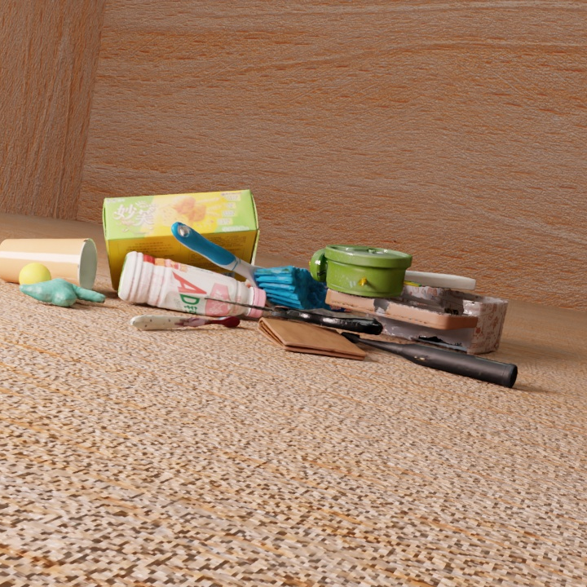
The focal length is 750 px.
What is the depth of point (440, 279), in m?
1.118
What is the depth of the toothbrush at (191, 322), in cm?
88.0
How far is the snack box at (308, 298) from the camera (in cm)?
131.0
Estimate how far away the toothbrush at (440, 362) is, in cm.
87.6
